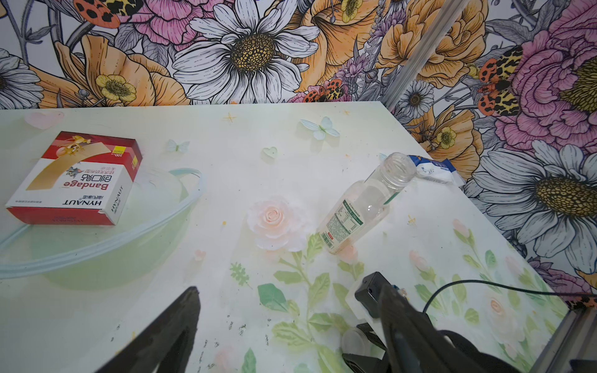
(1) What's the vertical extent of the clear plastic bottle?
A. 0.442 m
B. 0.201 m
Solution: B
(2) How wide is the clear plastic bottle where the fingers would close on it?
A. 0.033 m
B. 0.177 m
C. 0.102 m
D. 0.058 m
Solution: D
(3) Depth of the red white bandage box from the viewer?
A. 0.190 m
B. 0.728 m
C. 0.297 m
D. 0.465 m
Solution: C
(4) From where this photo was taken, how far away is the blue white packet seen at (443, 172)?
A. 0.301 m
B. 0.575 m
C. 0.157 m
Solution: B
